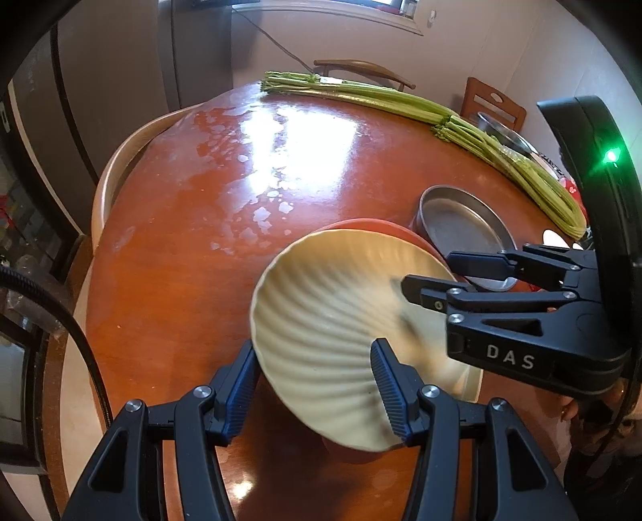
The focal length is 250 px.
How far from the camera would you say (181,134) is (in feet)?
0.907

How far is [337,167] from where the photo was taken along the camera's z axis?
0.873 ft

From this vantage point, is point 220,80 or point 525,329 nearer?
point 525,329

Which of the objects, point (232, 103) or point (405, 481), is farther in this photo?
point (232, 103)

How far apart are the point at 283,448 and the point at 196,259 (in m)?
0.154

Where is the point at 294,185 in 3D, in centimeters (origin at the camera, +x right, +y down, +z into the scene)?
(-2.5, -9.7, 23.9)

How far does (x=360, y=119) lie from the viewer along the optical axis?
35.4 centimetres

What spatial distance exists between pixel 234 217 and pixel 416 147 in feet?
1.014

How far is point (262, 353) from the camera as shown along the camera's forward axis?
0.109m

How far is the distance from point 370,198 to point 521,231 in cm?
25.8

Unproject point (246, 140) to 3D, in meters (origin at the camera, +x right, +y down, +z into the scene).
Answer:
(-0.096, -0.184, 0.276)

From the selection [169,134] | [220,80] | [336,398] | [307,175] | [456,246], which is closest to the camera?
[336,398]

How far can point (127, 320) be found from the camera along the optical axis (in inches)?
5.79

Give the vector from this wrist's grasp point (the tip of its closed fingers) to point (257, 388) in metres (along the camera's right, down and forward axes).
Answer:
(-0.039, 0.035, 0.013)

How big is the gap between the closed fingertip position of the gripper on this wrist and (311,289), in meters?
0.033

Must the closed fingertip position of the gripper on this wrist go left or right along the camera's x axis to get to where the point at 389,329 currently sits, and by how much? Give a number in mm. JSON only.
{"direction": "right", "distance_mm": 45}

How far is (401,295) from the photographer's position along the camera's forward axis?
0.528 ft

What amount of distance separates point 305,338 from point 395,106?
48.4 centimetres

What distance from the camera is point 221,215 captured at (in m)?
0.208

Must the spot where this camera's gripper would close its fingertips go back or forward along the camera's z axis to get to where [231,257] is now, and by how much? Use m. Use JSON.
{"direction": "forward", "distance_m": 0.057}

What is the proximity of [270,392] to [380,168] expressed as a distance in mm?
273

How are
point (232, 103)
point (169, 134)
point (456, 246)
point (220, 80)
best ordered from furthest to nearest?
point (220, 80) → point (232, 103) → point (169, 134) → point (456, 246)

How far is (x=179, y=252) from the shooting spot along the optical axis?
18.3 cm

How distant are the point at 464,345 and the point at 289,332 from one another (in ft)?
0.280

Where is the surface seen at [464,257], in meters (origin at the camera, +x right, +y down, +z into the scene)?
(0.111, -0.017, 0.163)

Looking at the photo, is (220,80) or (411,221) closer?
(411,221)

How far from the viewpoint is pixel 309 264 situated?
0.482ft
